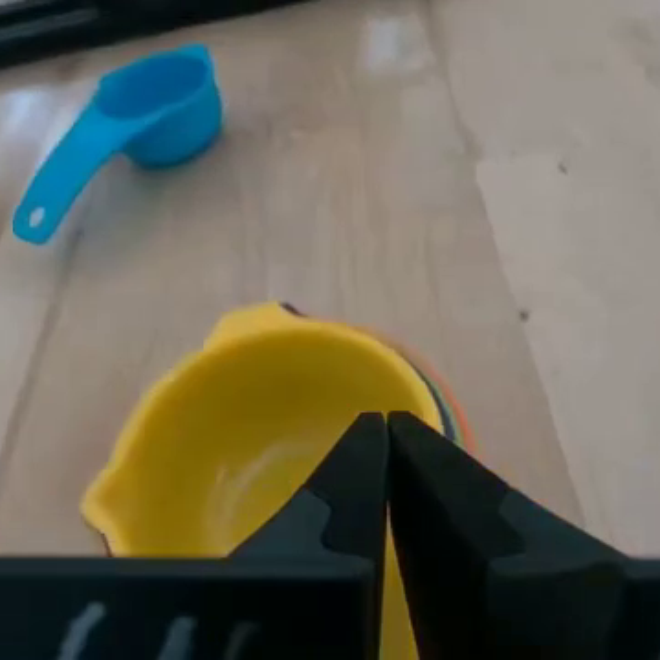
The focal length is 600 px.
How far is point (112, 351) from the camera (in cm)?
23.3
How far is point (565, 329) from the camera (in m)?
0.20
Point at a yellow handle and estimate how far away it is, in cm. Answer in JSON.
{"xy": [261, 318], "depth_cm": 14.7}
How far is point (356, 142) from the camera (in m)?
0.29
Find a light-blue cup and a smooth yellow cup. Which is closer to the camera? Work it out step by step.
Light-blue cup: pixel (151, 118), depth ~ 27.5 cm
Smooth yellow cup: pixel (237, 424), depth ~ 14.9 cm
Compare the depths: 14.9 < 27.5
Closer to the camera: smooth yellow cup
